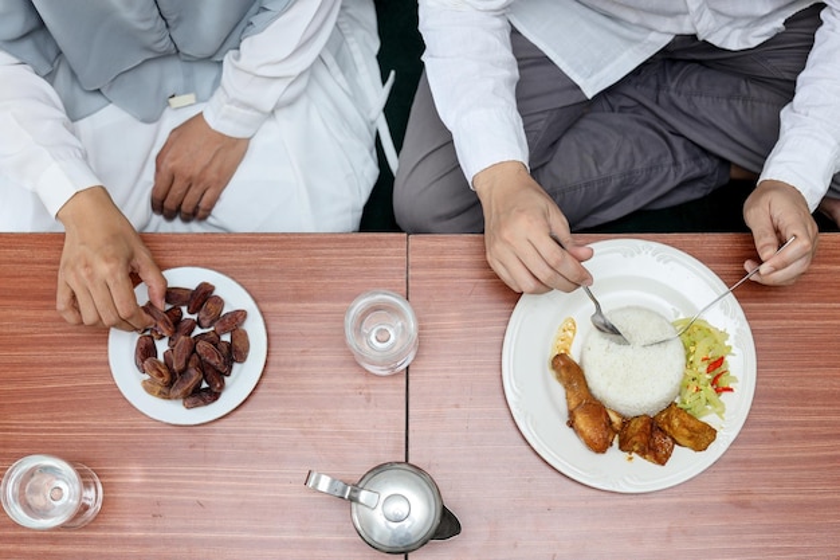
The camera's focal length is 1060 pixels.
When you look at this photo, can you tell me which of the two, the white dinner plate @ [620, 290] or the point at [345, 145], is positioned farther away from the camera that took it?
The point at [345, 145]
Say the depth of the stainless steel teapot.
102.0 centimeters
The steamed rice portion is how far from the camera?
112.8 centimeters
camera to the point at [28, 394] distance pls
112.3 centimeters
